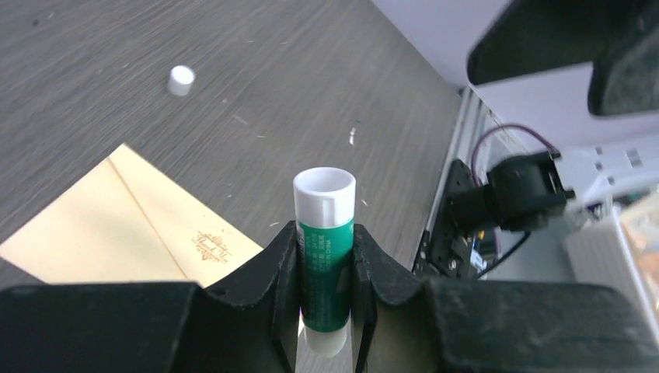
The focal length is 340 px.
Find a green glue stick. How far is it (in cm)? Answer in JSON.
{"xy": [324, 264], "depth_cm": 11.0}
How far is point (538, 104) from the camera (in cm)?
63.4
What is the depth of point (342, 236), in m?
0.108
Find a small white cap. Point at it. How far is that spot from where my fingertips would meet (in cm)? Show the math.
Where the fingertips would meet: at (323, 229), depth ≈ 14.9 cm
Small white cap: at (181, 80), depth ≈ 30.5 cm
Ahead = object depth - fingertip depth = 30.5 - 14.9 = 15.6 cm
Right of the fingertips ≈ -13.2 cm
Down from the fingertips ≈ -11.7 cm
Total distance = √(ahead² + right² + down²) = √(15.6² + (-13.2)² + (-11.7)²) = 23.5 cm
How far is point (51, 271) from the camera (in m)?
0.224
